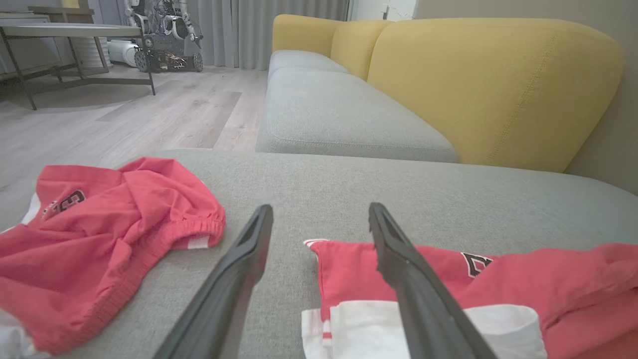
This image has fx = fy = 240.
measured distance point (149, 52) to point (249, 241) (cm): 331.2
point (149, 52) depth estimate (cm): 247.2
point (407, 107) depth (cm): 103.5
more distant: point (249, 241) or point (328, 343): point (328, 343)
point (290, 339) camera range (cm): 17.7
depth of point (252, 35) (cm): 317.4
